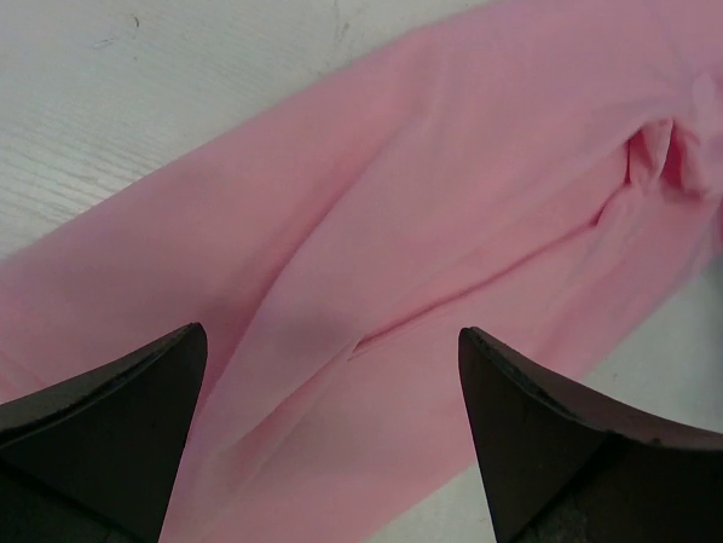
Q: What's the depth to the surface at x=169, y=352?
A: 11.8 centimetres
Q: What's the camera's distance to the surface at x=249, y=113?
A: 21.6 centimetres
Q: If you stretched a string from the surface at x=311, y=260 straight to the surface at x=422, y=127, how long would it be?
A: 8.9 centimetres
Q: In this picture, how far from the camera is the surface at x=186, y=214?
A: 20.1 centimetres
